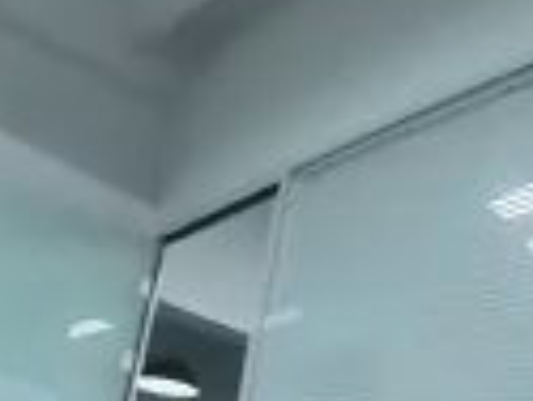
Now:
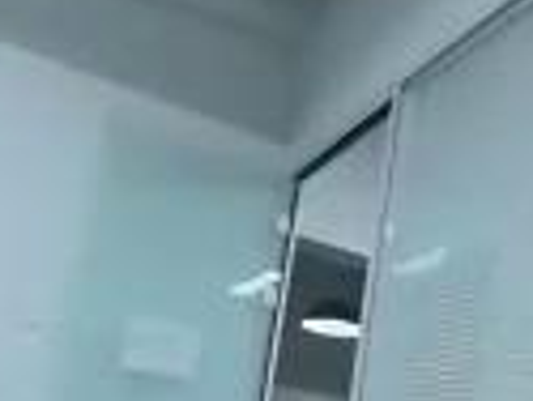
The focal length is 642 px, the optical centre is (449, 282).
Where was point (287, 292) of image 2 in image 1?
[143, 356]
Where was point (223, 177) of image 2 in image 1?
[89, 233]
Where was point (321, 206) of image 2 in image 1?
[189, 274]
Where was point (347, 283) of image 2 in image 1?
[202, 350]
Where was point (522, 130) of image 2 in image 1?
[418, 239]
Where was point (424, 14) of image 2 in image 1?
[318, 106]
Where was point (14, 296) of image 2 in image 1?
out of view
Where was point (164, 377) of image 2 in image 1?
out of view
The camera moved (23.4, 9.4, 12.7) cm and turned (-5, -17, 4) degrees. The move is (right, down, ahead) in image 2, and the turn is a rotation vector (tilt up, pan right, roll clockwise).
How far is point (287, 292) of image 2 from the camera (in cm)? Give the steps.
Same point in image 1: (143, 356)
Lens distortion: too large to triangulate
Depth ≈ 268.2 cm
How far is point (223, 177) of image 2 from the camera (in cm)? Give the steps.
Same point in image 1: (89, 233)
Lens distortion: too large to triangulate
Depth ≈ 264.9 cm
